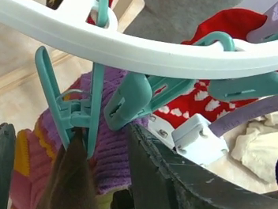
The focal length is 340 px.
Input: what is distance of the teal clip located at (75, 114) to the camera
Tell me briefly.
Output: Estimated at 17.1 centimetres.
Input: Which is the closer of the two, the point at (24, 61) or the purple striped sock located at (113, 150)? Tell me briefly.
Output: Looks like the purple striped sock located at (113, 150).
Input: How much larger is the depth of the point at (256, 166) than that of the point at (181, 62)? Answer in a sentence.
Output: The point at (256, 166) is farther by 60.6 centimetres.
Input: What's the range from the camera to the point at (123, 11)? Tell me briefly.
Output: Estimated at 63.7 centimetres.
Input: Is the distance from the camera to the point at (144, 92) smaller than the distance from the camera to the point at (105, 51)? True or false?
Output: false
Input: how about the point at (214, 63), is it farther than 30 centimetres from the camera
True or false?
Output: false
